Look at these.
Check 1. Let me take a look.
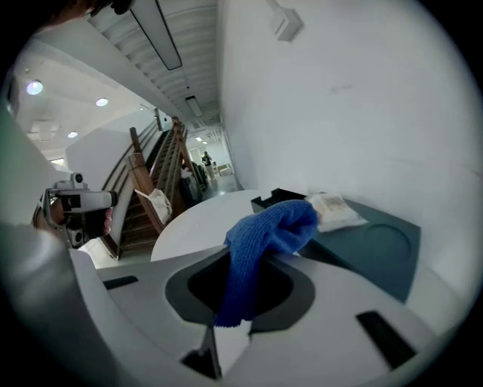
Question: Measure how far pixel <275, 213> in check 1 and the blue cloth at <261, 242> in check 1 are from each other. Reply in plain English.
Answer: Approximately 1.1 inches.

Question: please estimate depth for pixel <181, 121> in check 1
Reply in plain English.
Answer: 116.6 inches, roughly.

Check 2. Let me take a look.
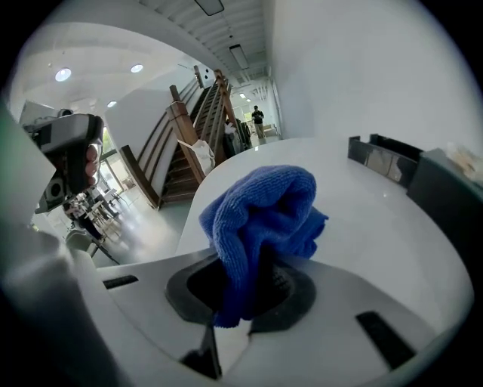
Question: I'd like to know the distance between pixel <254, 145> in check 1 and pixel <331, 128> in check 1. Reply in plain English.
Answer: Somewhere around 30.8 inches.

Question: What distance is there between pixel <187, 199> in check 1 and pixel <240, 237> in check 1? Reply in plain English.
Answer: Around 108.4 inches, point to point.

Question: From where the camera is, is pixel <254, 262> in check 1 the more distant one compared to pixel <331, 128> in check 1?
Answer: no

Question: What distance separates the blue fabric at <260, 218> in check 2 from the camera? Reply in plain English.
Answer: Around 3.4 inches.

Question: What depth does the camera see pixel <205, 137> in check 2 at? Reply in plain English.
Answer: That's 58.6 inches.

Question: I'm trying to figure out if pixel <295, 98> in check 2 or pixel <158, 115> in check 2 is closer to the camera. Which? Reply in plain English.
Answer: Pixel <295, 98> in check 2, it seems.

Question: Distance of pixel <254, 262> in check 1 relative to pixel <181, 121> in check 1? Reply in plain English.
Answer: It comes to 160.2 inches.

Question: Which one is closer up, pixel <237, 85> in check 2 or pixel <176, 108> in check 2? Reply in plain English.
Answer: Pixel <176, 108> in check 2 is the nearer one.

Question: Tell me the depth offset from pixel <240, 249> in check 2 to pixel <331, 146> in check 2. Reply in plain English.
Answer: 8.3 inches more distance.

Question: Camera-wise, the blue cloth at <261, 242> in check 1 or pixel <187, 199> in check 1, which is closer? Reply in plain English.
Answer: That would be the blue cloth at <261, 242> in check 1.

